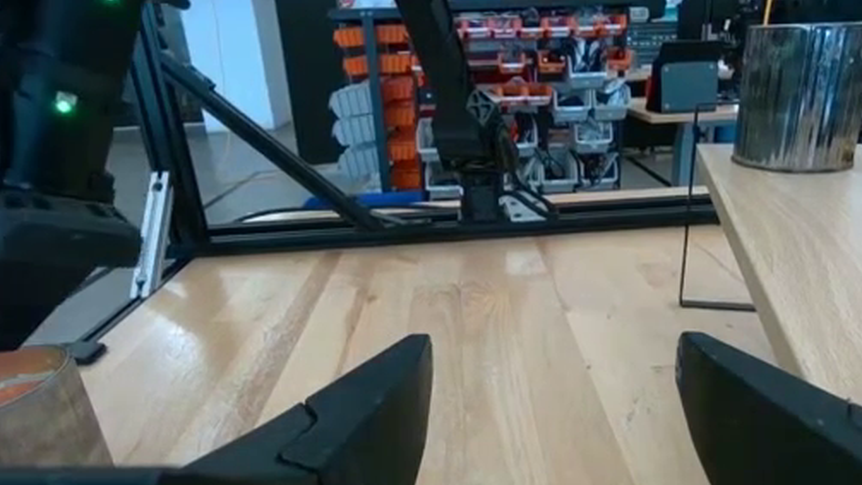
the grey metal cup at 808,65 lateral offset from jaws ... right 7.0 inches
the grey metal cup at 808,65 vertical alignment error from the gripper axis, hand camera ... up 1.9 inches
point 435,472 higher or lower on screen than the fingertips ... lower
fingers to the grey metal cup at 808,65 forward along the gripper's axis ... 10.1 inches
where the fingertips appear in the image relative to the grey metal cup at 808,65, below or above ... below
